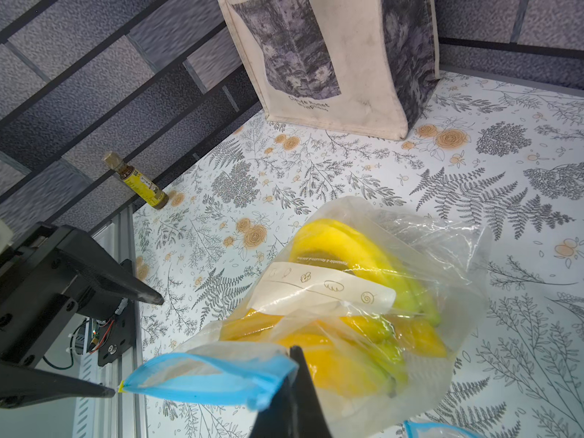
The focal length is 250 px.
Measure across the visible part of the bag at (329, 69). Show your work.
Real span ≈ 36.7 cm
Opposite edges: (246, 69), (438, 69)
Span in the image = 438 - 246 = 192 px
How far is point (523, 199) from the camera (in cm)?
29.5
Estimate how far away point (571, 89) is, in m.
0.355
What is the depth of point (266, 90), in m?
0.541
